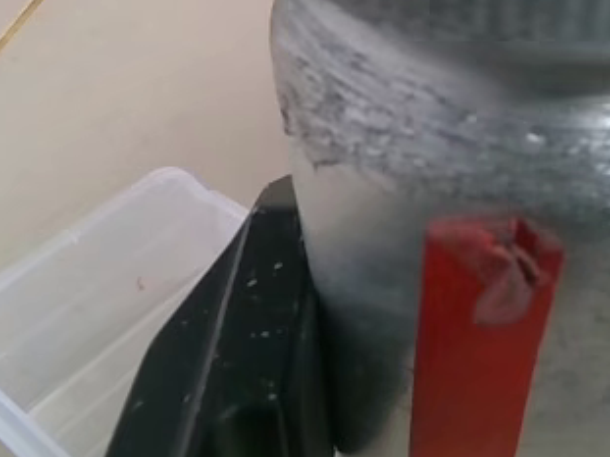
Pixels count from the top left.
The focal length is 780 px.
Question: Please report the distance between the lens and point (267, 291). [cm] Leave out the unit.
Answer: 7.0

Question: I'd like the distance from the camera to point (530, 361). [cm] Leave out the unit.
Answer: 5.9

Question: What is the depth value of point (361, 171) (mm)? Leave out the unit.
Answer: 57

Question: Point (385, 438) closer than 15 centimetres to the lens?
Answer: Yes.

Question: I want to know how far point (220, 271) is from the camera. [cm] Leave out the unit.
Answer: 7.4

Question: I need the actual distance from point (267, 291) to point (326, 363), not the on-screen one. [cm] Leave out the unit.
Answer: 1.0

